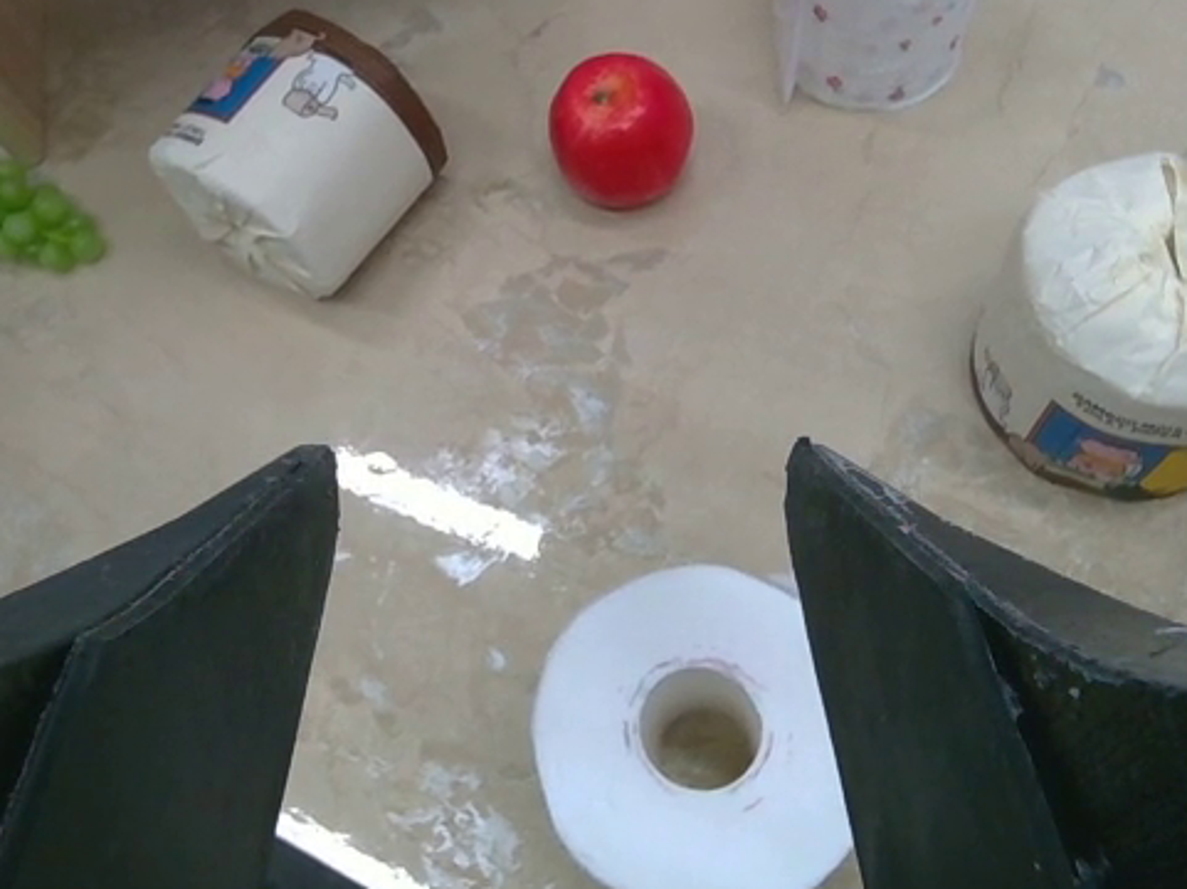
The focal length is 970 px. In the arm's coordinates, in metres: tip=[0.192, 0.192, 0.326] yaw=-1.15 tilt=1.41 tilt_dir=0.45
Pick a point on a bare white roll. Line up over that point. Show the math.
Bare white roll: at (697, 742)
Where the gripper would land: (678, 707)
Error right in the image ≈ 0.005 m
Error up in the image ≈ -0.010 m
Image right, in the arm's axes = (cos(yaw), sin(yaw)) = (cos(-1.15), sin(-1.15)) = (0.408, -0.913)
Image up, in the arm's axes = (-sin(yaw), cos(yaw)) = (0.913, 0.408)
Move = error right · image right + error up · image up = 0.005 · (0.408, -0.913) + (-0.010) · (0.913, 0.408) = (-0.007, -0.009) m
New position = tip + move = (0.192, 0.192) + (-0.007, -0.009) = (0.185, 0.183) m
Length of the move = √((-0.007)² + (-0.009)²) = 0.011 m
Lined up to begin with (within 0.02 m)? 0.011 < 0.02, so yes
